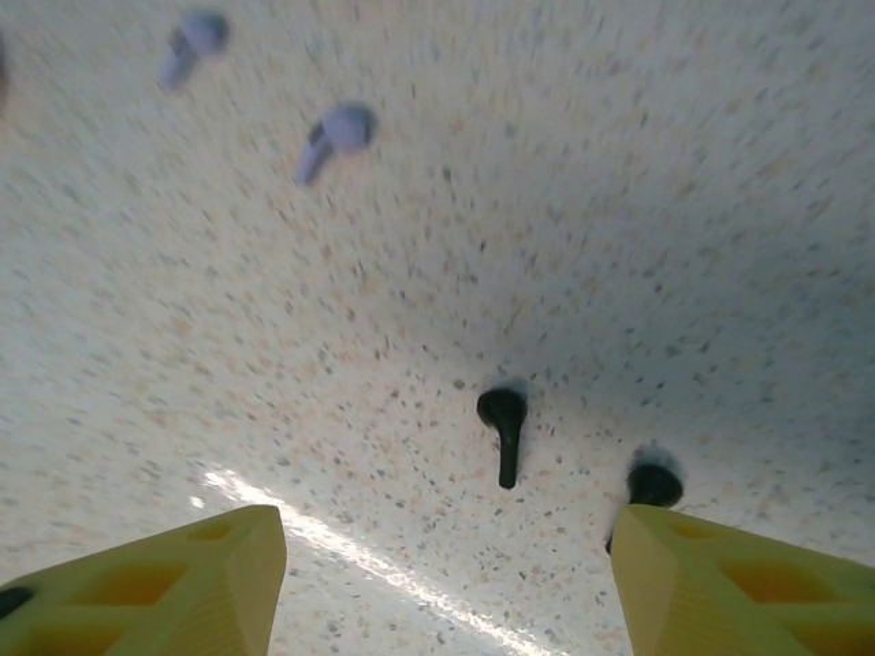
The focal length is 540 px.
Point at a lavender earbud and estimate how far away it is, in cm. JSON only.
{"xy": [345, 129], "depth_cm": 18.9}
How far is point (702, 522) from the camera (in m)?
0.081
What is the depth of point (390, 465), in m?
0.187
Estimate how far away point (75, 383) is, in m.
0.211
